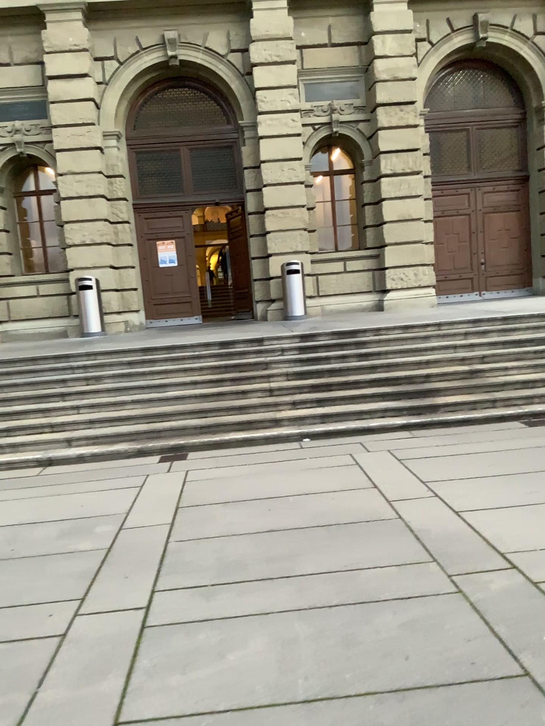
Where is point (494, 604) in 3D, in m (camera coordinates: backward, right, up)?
(-3.05, 1.13, -1.26)

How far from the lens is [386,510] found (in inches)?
176

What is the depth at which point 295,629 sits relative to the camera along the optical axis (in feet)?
9.69

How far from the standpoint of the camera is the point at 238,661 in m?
2.73

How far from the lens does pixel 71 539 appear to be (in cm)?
436

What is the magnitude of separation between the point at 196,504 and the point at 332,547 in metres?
1.41

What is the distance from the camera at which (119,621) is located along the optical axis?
317 cm

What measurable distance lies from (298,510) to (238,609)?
1481mm

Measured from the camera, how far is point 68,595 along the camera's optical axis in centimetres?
351

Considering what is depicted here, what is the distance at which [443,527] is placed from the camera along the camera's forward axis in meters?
4.08

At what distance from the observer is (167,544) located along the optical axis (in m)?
4.14

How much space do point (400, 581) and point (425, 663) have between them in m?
0.76

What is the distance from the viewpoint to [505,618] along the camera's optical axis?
291 cm

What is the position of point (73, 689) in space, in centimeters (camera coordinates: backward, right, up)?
(-263, -86, -146)

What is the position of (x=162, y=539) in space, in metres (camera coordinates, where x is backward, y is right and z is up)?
(-4.25, -0.77, -1.30)
